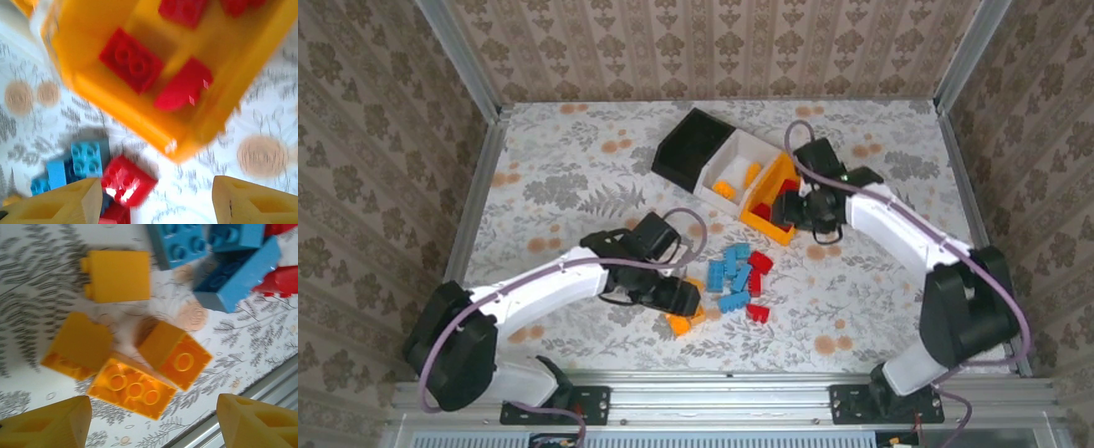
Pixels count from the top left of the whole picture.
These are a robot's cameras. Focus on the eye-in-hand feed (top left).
**Question:** From the fingertips, how far forward (along the gripper axis) is the red brick located at (126,181), in centimeters? A rough figure will do. Answer in a sentence.
**Answer:** Projected onto the approach axis, the distance from the fingertips to the red brick located at (126,181) comes to 7 cm.

**Question:** State the lateral offset of the orange-yellow bin located at (116,107) with respect to the gripper tips. Give it in centimeters. A rough figure will do. Answer in a sentence.
**Answer:** Relative to the jaws, the side-to-side position of the orange-yellow bin located at (116,107) is 3 cm to the left.

**Question:** Is the orange-yellow bin located at (116,107) beyond where the jaws end up after a 3 cm advance along their pointing direction?
**Answer:** Yes.

